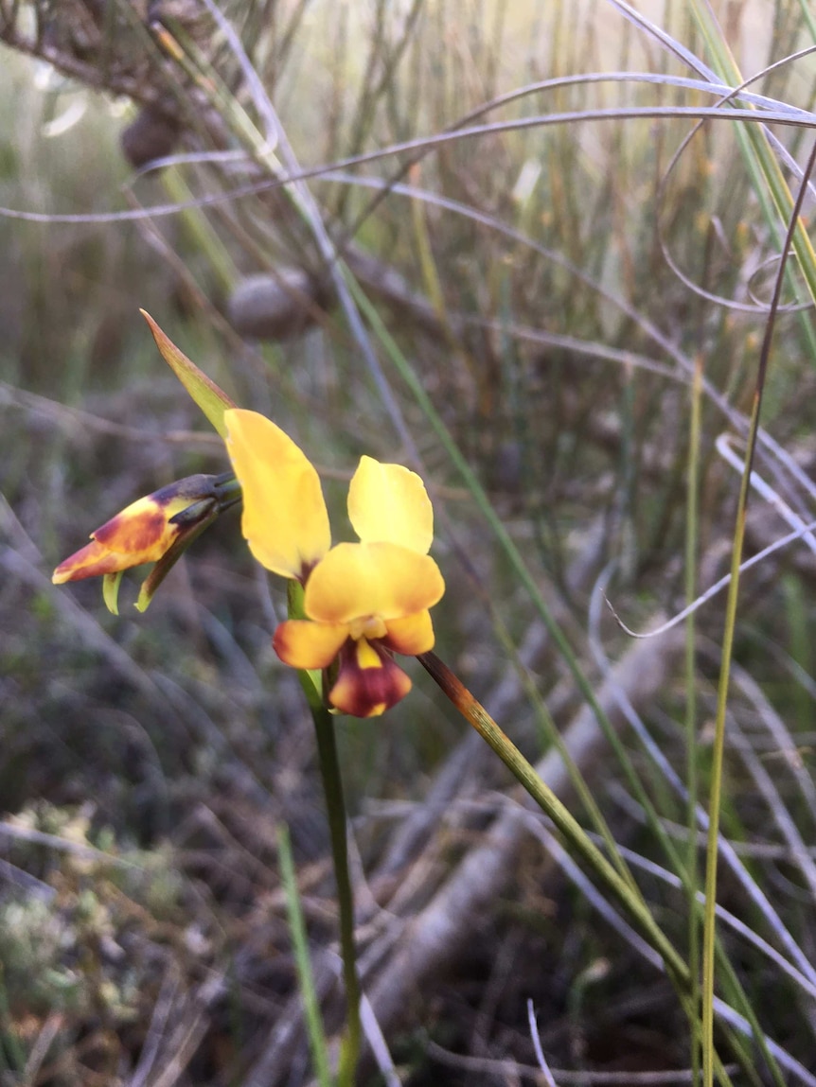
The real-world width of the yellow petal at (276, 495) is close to 1 cm.
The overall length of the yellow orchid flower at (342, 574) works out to 4 cm.
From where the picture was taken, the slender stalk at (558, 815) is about 13 cm away.
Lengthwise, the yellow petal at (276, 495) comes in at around 2 cm.
